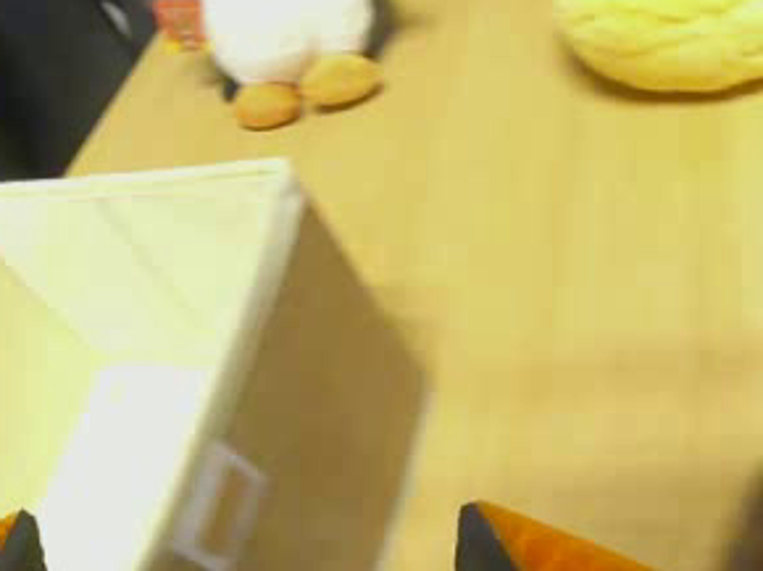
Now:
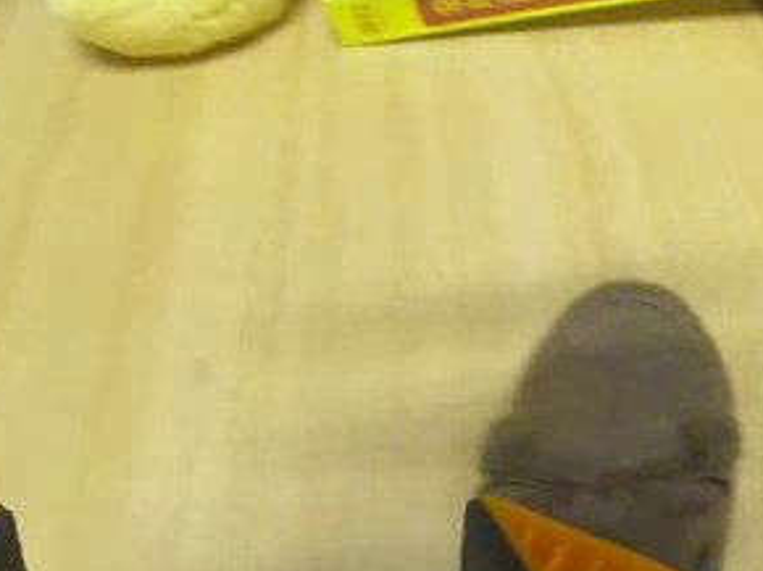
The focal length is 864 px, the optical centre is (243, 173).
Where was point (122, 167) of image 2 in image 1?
[666, 210]
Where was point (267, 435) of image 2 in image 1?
out of view
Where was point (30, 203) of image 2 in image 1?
[561, 247]
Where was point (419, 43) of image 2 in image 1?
out of view
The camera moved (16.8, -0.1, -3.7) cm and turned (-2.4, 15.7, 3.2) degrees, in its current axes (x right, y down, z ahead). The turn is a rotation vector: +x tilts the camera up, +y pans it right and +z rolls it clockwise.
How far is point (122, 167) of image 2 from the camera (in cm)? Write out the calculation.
Match in image 1: (666, 210)
Lens distortion: too large to triangulate
Estimated depth ≈ 48.9 cm
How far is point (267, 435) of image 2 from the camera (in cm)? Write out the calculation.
Match in image 1: out of view, so can't triangulate
Estimated depth ≈ 34.8 cm
